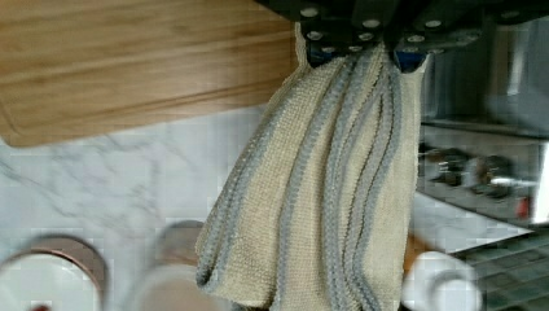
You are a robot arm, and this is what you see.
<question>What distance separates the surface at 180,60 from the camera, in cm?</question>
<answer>About 44.8 centimeters.</answer>
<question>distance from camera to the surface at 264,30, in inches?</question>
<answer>About 17.8 inches.</answer>
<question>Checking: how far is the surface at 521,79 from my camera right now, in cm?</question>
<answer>About 28.5 centimeters.</answer>
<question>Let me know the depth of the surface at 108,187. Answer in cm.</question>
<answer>About 47.8 centimeters.</answer>
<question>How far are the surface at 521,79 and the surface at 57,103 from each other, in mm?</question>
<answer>About 443 millimeters.</answer>
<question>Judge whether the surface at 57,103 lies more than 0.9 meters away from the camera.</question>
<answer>Nope.</answer>
